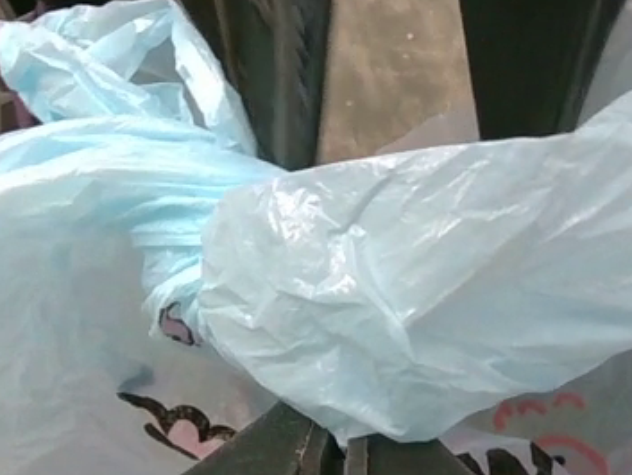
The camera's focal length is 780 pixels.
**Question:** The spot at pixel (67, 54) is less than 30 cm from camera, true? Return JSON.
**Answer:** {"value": true}

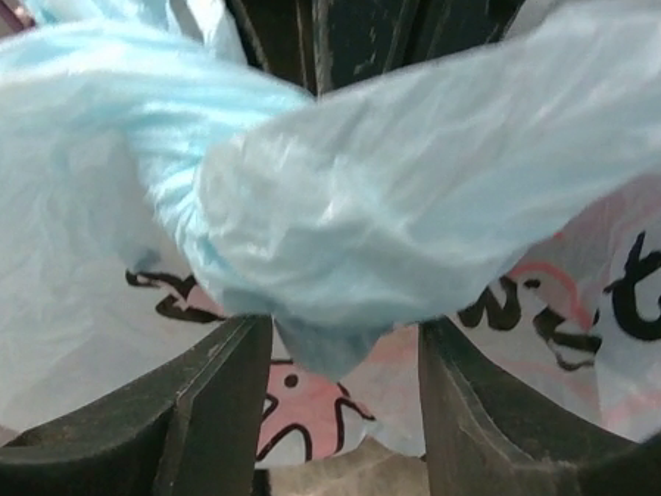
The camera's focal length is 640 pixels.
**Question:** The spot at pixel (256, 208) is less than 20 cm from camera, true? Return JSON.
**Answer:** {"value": true}

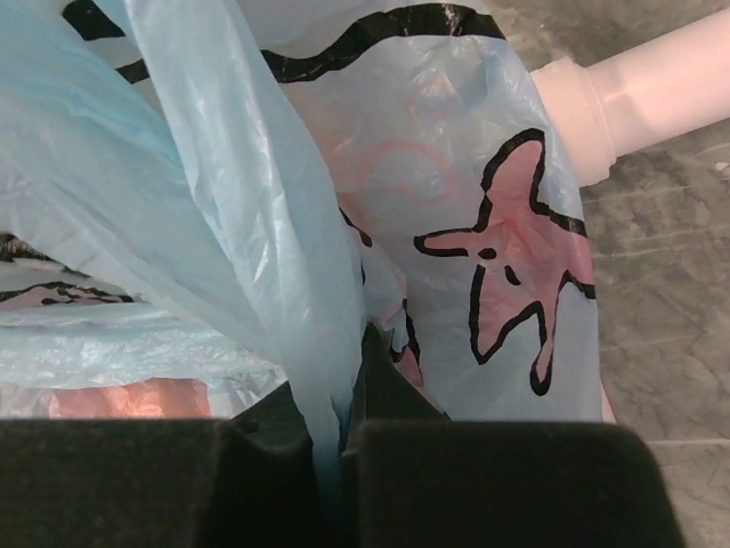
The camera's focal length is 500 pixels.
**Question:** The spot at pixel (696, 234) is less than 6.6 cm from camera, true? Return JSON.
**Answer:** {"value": false}

